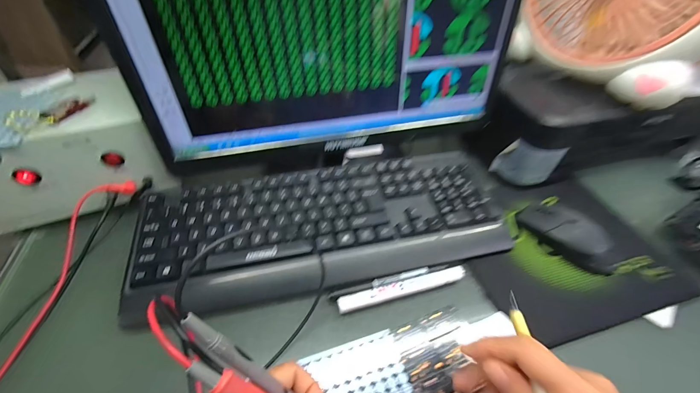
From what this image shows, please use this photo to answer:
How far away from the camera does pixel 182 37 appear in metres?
0.28

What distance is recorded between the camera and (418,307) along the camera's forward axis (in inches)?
12.60

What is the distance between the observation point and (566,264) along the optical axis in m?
0.36

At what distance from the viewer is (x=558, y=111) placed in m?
0.39

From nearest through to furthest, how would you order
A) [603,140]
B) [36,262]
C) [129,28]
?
[129,28] < [36,262] < [603,140]

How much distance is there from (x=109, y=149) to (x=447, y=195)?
0.41 m

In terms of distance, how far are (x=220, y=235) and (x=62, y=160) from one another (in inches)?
7.70

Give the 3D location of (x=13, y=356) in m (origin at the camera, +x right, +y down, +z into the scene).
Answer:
(-0.298, 0.141, 0.261)

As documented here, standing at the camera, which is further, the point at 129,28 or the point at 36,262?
the point at 36,262

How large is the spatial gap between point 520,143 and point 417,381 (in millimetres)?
330

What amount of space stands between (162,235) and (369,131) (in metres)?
0.28

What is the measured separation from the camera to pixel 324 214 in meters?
0.36

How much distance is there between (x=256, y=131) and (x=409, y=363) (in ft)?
0.99

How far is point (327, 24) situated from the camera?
12.12 inches

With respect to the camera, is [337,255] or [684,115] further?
[684,115]

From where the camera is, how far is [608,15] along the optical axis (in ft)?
1.18

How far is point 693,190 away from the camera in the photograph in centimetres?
45.3

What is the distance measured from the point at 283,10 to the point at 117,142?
0.24 meters

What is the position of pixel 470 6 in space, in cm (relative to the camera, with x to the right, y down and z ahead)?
(13.6, -21.5, 33.4)

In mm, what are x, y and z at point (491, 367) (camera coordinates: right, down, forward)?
(99, 120, 207)

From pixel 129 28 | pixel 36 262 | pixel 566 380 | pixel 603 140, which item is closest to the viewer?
pixel 566 380

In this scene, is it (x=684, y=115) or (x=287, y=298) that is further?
(x=684, y=115)

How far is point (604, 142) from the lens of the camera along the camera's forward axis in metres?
0.42
